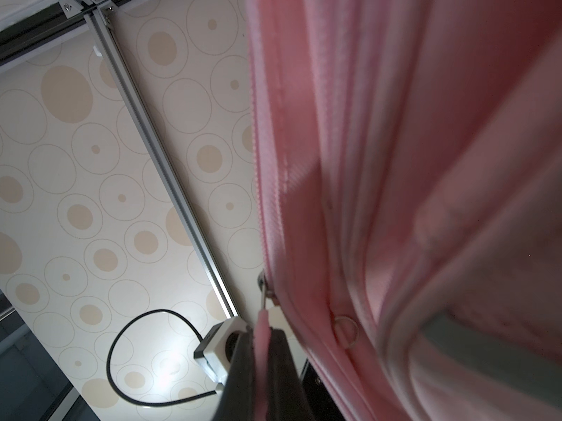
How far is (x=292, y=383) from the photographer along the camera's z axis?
6.8 centimetres

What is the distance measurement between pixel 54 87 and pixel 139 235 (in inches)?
13.25

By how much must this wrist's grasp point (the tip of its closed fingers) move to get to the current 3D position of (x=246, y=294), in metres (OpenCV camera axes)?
(-0.087, 0.156, 0.523)

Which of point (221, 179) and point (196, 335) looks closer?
point (221, 179)

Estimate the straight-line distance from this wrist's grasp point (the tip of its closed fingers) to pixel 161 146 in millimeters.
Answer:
493

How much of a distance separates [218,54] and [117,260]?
1.655 ft

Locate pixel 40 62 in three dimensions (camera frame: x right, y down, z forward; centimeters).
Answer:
(-49.0, -28.1, 43.5)

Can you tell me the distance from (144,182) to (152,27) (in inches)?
11.61

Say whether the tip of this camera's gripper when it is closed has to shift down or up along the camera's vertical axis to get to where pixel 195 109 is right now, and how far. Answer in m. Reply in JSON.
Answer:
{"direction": "up", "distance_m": 0.252}

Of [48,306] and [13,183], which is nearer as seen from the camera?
[13,183]

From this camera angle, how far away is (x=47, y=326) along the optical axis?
1.869 ft

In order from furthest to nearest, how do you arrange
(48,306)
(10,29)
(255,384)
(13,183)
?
1. (48,306)
2. (13,183)
3. (10,29)
4. (255,384)

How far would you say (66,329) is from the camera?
579mm

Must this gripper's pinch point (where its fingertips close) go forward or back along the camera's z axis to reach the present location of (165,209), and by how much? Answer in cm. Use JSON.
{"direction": "forward", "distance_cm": 44.2}

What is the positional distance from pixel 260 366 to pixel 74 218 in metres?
0.655

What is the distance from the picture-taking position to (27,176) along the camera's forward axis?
1.586 ft

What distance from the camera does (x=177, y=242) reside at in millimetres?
560

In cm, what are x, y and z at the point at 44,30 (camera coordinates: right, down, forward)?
(-44.2, -31.4, 40.0)

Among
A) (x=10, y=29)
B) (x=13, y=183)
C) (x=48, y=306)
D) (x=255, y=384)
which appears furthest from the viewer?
(x=48, y=306)

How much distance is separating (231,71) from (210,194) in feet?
0.822

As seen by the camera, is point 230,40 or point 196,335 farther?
point 196,335

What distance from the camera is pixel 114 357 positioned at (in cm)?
61.5

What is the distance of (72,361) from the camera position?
603mm

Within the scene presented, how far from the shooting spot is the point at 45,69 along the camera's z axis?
439 mm

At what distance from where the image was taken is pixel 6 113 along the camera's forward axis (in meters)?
0.449

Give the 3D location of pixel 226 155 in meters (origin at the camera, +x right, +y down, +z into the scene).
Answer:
(-0.125, -0.115, 0.525)

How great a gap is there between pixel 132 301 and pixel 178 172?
1.134ft
